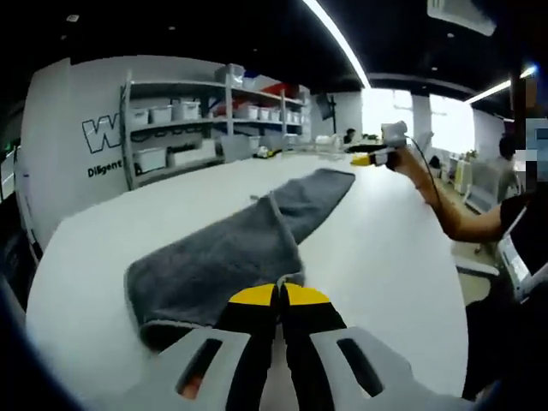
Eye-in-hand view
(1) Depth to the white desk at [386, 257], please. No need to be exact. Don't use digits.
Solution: Twenty-one centimetres
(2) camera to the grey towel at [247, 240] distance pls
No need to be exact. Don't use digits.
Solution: Twenty-seven centimetres
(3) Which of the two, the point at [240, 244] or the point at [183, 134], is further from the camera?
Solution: The point at [183, 134]
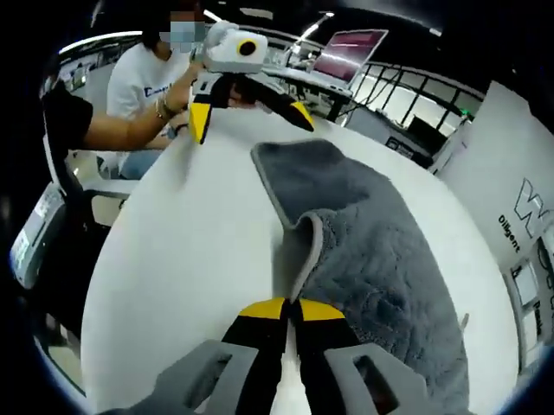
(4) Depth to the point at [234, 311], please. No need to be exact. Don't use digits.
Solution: Eleven centimetres
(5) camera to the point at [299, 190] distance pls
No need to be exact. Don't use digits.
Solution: Twenty-two centimetres
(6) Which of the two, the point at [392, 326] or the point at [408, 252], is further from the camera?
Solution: The point at [408, 252]
